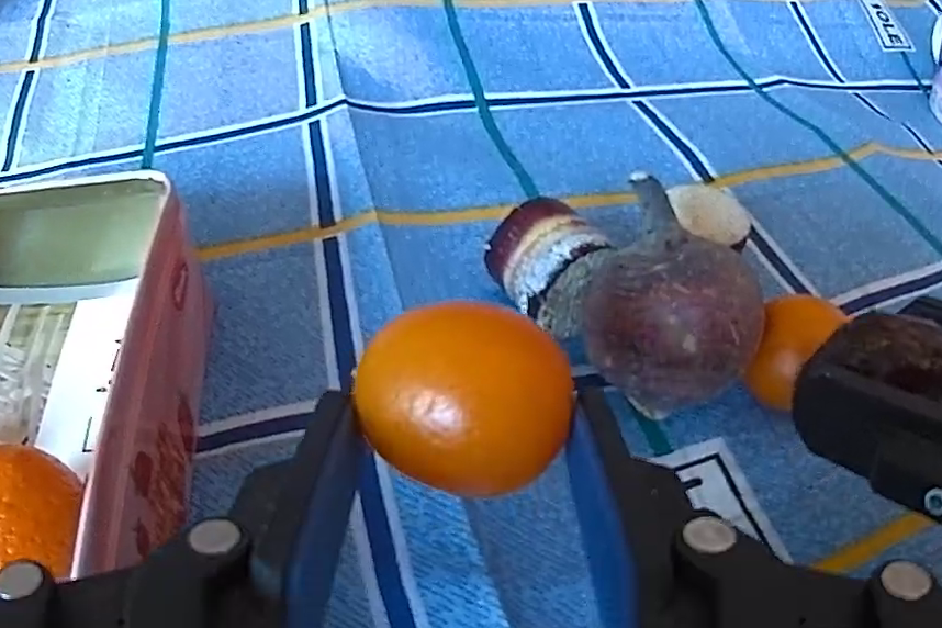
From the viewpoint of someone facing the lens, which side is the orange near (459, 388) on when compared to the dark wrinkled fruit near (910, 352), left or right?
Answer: right
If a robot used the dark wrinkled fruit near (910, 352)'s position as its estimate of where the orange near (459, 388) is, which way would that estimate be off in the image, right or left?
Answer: right
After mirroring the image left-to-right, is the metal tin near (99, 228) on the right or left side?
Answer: right
